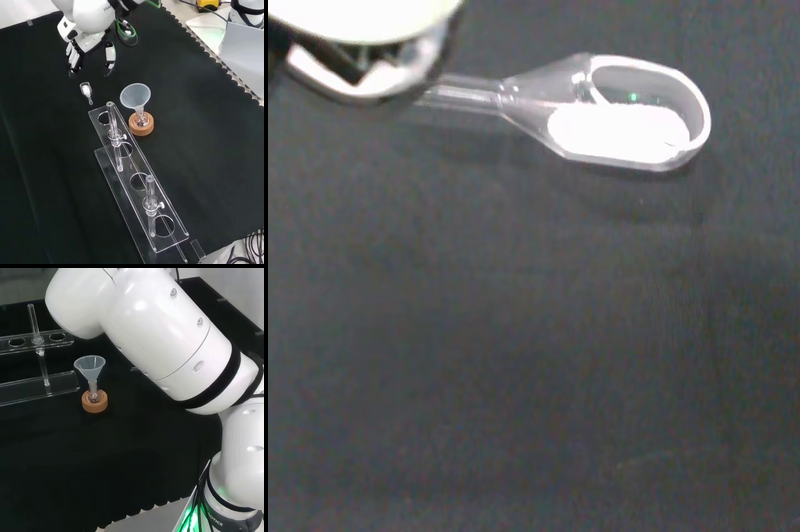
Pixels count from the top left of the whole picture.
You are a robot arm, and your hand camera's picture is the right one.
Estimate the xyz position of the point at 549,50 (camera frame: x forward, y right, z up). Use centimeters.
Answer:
(26.2, 0.6, 8.3)

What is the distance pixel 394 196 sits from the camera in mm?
230

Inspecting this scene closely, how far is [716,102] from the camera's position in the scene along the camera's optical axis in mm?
259

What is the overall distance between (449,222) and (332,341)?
0.055 metres

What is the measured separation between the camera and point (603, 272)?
22.5 centimetres

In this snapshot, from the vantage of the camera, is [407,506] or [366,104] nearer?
[407,506]

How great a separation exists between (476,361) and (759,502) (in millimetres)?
91

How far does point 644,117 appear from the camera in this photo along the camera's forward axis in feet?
0.783

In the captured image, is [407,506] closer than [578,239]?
Yes

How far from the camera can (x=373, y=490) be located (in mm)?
189

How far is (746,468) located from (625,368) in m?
0.044

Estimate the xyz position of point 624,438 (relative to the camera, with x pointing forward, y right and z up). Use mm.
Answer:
(202, 27, -51)

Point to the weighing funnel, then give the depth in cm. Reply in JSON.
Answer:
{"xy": [611, 109], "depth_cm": 23.6}

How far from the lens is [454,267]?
22.1 cm

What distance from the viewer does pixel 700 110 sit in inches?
9.39

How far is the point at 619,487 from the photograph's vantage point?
19.6 cm

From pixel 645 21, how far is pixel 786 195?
9.0 centimetres

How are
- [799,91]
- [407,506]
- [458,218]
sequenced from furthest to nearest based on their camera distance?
[799,91], [458,218], [407,506]
